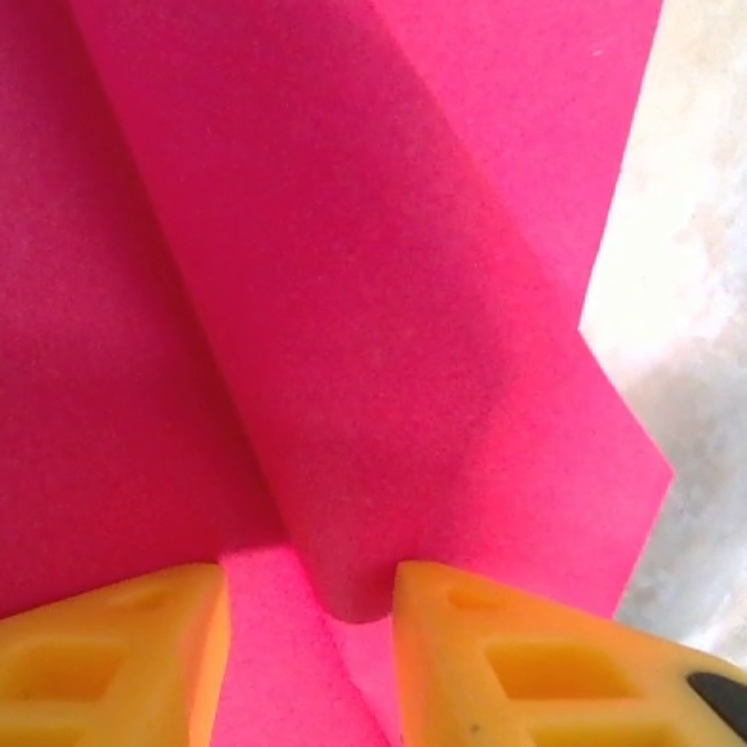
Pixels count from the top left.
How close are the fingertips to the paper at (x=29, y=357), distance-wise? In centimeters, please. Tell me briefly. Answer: The straight-line distance between the gripper tips and the paper at (x=29, y=357) is 4.7 cm.
